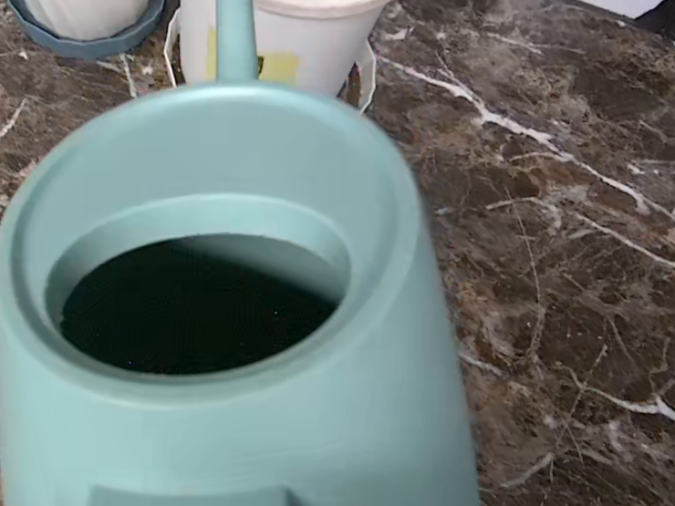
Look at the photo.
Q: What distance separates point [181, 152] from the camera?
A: 99 mm
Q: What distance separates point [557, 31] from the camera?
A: 616 mm
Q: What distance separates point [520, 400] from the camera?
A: 461 mm
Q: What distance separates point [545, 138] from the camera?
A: 562 mm
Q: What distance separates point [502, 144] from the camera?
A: 548 mm
